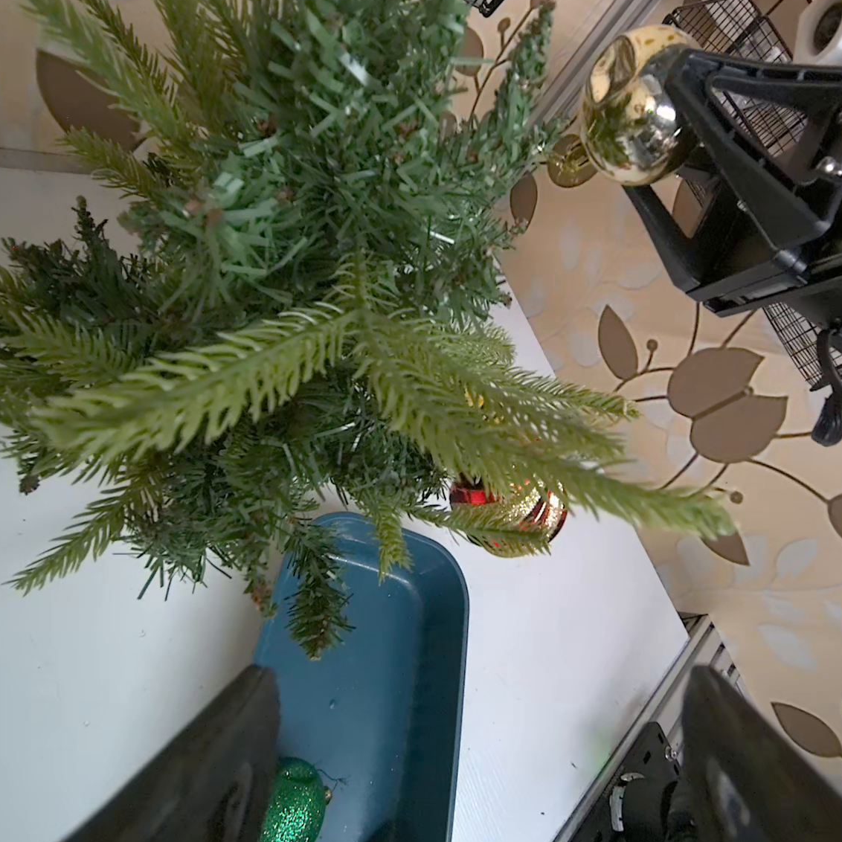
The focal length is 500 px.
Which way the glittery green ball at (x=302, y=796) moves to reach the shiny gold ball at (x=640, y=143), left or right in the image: right.
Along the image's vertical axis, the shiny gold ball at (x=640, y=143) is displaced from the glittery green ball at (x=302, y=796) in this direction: up.
